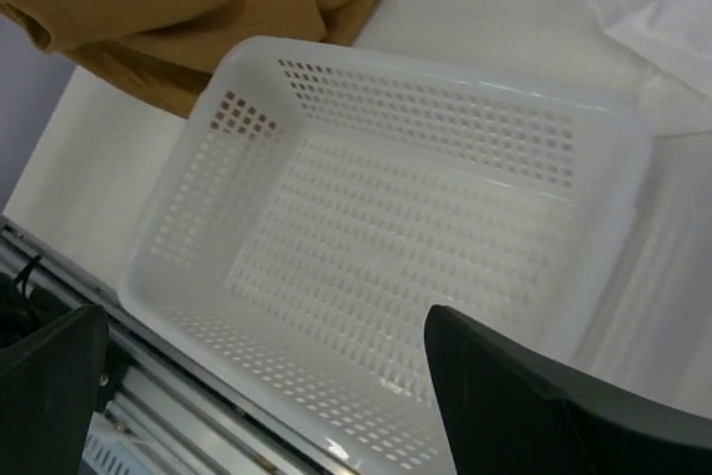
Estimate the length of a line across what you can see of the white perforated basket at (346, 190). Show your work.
True size: about 26.2 cm
Edges: (284, 422), (466, 71)
Size in pixels = sqrt((466 - 284)^2 + (422 - 71)^2) = 395 px
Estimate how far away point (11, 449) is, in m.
0.09
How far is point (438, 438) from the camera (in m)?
0.40
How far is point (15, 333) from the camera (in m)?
0.57
